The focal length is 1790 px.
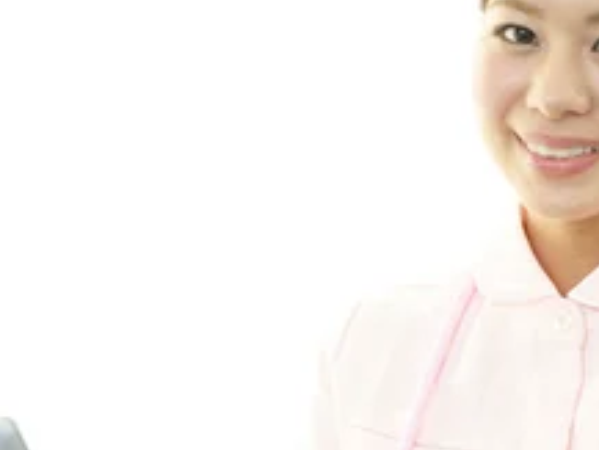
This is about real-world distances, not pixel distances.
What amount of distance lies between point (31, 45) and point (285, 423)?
0.62 metres

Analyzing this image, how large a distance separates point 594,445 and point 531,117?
10.4 inches

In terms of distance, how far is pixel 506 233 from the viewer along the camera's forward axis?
1.53 m

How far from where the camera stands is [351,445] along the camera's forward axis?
5.04 feet

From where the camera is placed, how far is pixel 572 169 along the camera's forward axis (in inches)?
55.5

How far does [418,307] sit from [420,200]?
0.97 m

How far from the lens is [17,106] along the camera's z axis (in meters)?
2.38

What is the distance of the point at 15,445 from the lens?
713mm

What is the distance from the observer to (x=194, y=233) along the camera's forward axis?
2.46 m

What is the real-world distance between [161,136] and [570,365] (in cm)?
111

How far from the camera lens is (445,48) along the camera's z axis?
2.54m

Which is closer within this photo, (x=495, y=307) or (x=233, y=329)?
(x=495, y=307)

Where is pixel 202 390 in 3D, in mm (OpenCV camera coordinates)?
(-133, 228, 2464)

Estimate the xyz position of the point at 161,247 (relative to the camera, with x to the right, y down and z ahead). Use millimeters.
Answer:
(-187, 31, 2448)

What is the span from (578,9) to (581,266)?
0.23 meters

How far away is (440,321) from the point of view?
1543 millimetres

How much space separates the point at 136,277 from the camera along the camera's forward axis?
8.01ft

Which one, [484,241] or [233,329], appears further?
[233,329]

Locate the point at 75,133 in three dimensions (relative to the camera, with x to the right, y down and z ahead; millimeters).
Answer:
(-296, -120, 2405)

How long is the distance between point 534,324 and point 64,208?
105 centimetres
